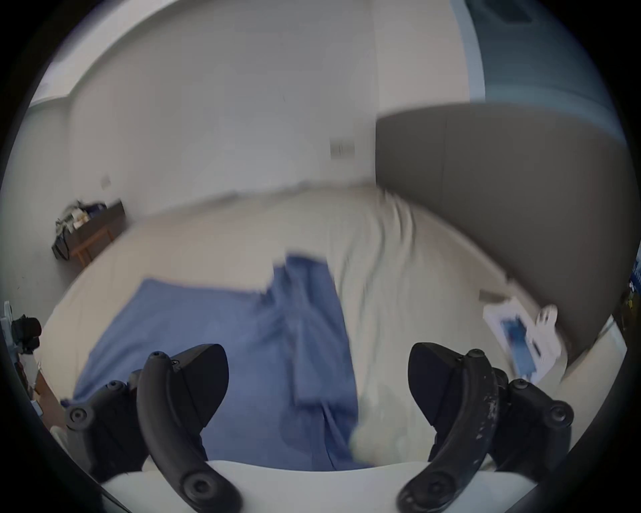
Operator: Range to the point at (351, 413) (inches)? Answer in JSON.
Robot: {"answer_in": 8.0}
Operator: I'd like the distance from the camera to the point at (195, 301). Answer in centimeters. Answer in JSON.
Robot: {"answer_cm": 39.5}
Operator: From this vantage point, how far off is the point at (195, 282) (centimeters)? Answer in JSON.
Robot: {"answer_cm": 45.6}
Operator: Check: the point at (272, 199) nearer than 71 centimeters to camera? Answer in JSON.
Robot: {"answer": false}
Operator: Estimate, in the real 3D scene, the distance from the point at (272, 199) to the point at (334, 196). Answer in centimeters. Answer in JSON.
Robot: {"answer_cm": 36.2}
